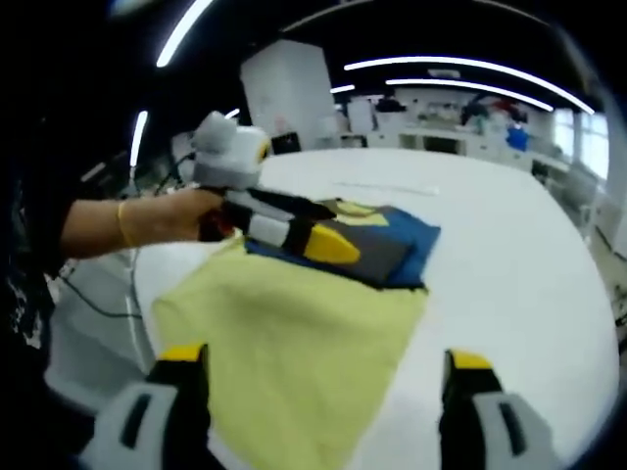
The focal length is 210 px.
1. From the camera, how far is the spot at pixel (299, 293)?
The spot at pixel (299, 293) is at a depth of 24.9 centimeters.
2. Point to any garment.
(398, 245)
